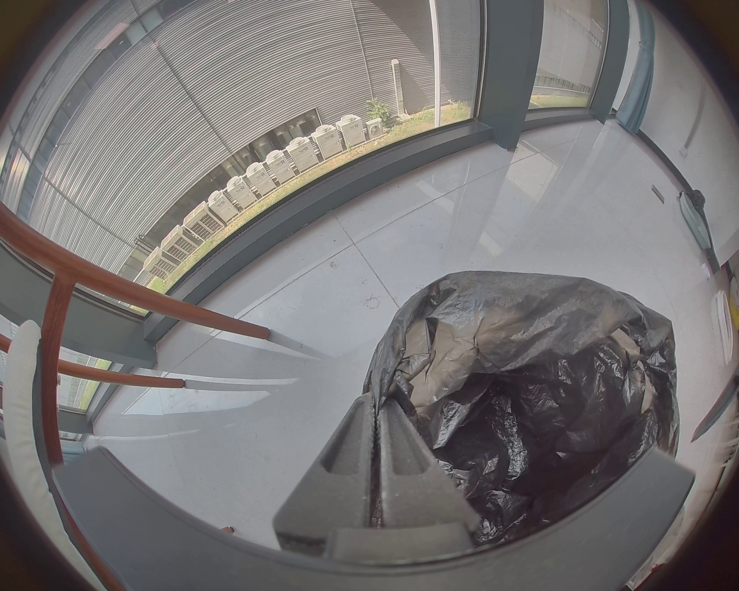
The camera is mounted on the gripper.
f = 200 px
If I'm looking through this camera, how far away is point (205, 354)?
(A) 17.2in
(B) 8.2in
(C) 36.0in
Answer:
A
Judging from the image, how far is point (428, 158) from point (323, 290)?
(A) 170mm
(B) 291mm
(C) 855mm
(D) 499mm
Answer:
D
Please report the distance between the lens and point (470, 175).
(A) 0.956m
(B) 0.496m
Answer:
B
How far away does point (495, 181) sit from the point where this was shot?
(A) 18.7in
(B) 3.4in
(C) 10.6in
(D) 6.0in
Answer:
A
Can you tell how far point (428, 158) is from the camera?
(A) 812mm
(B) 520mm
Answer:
B
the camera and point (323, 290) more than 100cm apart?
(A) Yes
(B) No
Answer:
B
